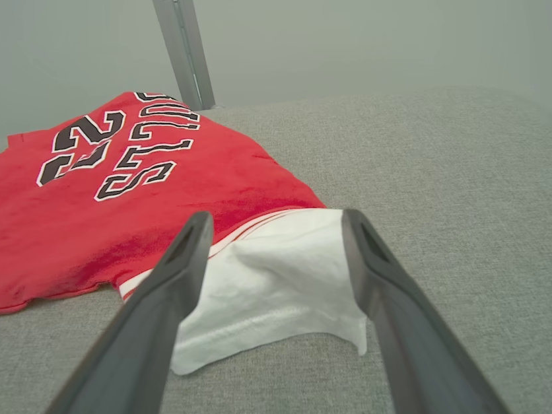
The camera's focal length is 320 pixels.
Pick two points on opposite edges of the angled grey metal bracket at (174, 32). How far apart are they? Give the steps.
Real size ≈ 6.5 cm
Endpoints: (163, 36), (197, 26)
Size in the image = sqrt((197 - 163)^2 + (36 - 26)^2) = 35 px
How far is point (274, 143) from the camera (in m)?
0.321
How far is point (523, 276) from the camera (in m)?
0.190
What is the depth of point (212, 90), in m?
0.666
